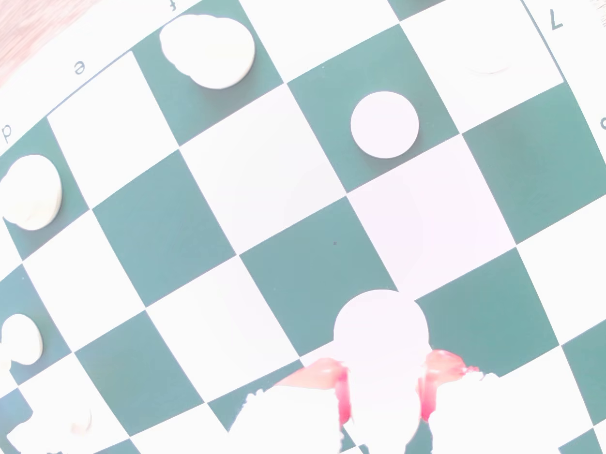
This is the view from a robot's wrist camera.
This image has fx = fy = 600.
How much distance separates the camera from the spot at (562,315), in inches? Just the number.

6.9

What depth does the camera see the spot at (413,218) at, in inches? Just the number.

6.9

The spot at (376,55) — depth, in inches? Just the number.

6.6

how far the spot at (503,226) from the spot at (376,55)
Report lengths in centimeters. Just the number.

6.4

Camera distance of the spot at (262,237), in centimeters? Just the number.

18.2

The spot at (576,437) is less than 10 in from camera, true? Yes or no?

yes

